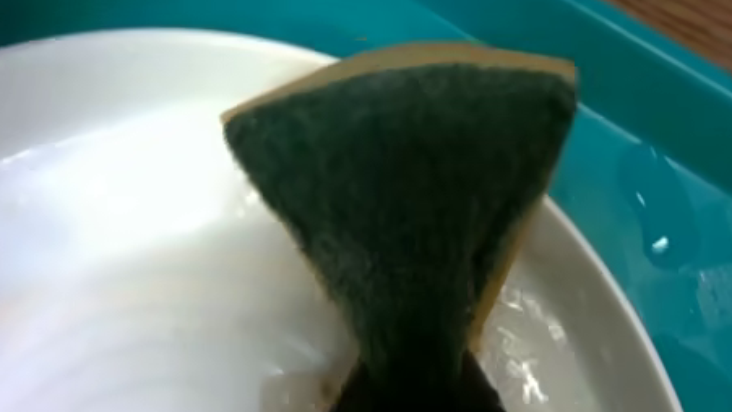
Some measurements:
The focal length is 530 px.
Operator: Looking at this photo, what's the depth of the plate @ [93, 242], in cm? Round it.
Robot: about 12 cm
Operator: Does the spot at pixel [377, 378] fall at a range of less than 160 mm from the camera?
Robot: yes
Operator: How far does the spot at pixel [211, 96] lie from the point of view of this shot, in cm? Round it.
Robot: about 11 cm
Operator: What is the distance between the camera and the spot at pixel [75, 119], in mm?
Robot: about 115 mm
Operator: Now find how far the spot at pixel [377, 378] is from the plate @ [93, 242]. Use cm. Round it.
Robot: about 7 cm
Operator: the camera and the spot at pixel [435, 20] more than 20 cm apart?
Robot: no
